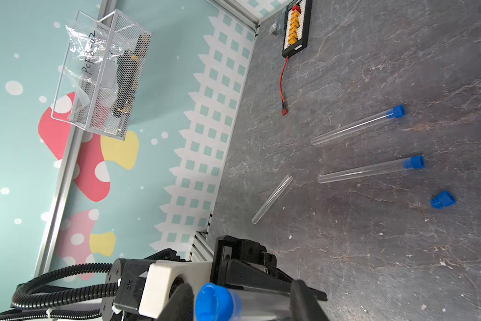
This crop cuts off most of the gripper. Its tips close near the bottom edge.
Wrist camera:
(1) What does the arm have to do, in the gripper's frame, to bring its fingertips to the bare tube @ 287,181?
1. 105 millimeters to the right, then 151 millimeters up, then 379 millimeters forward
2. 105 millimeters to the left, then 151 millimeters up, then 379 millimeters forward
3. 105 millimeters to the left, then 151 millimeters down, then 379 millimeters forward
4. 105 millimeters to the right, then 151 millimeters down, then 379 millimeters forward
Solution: 4
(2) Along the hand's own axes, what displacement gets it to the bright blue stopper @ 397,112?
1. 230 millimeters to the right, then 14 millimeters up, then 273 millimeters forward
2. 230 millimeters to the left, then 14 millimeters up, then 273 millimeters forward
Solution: 1
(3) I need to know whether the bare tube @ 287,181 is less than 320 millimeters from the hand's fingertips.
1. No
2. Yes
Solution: 1
